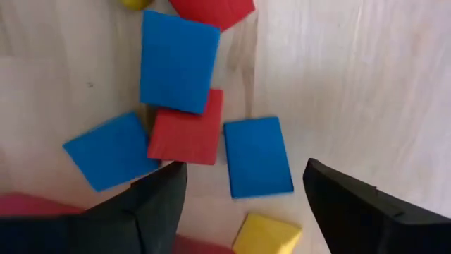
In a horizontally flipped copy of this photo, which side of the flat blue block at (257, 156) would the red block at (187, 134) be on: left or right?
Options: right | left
right

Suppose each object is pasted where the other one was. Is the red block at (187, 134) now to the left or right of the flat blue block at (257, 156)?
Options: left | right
right

